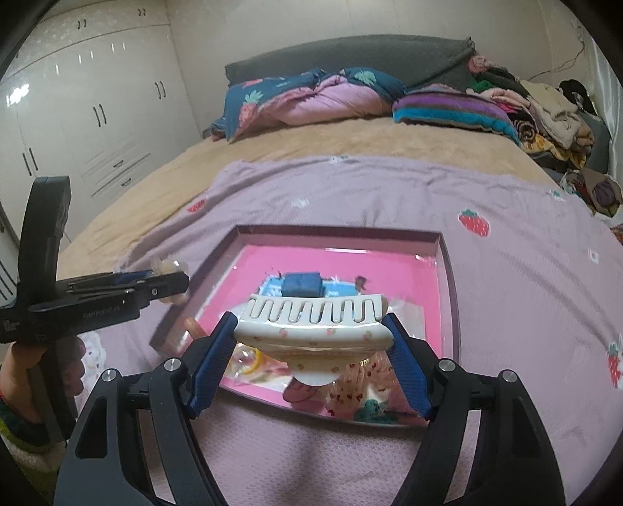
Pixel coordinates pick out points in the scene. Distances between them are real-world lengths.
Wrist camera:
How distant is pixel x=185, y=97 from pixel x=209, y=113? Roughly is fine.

About 42 cm

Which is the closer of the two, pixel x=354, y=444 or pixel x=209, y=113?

Pixel x=354, y=444

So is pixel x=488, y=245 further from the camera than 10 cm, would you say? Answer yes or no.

Yes

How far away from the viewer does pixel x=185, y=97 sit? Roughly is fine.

About 205 cm

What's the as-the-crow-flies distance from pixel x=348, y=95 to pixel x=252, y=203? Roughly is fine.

About 92 cm

